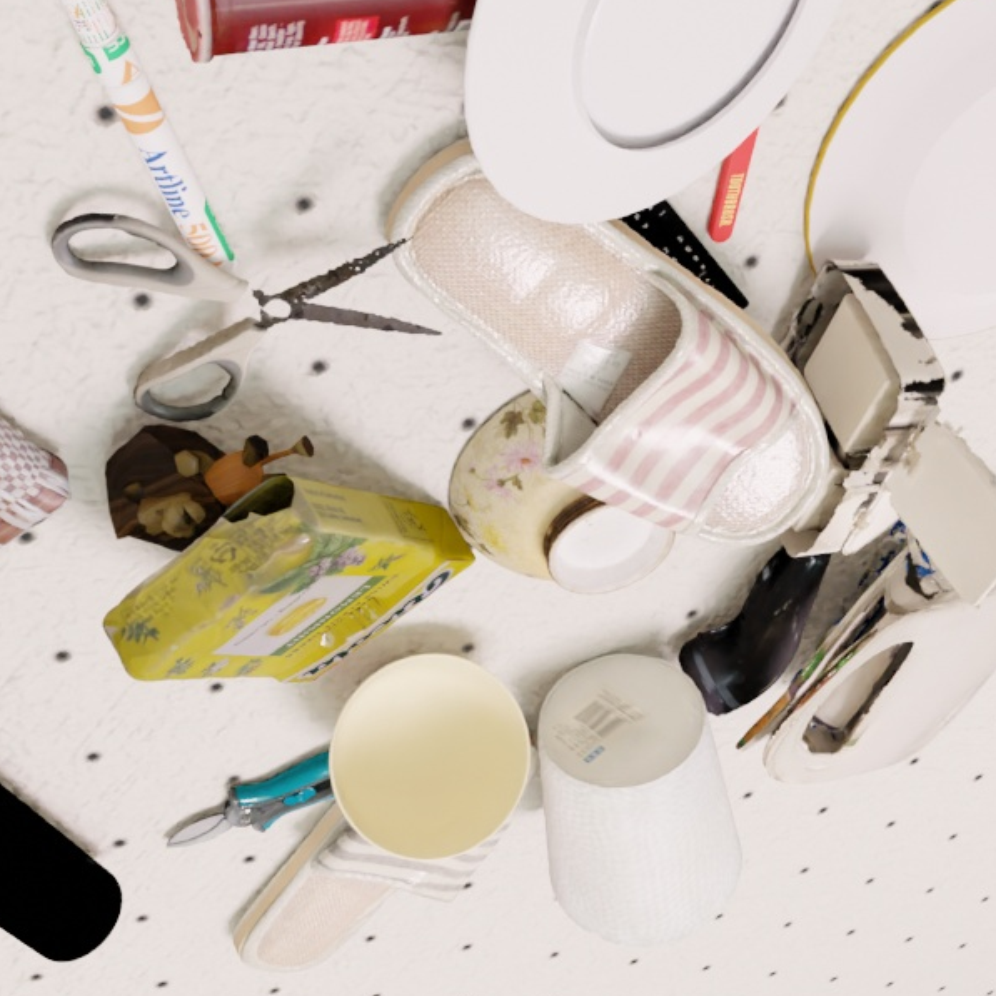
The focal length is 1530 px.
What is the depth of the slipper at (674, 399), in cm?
71.8
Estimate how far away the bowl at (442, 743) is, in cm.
91.0
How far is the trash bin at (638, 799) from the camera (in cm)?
99.5
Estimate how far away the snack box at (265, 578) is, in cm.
75.5
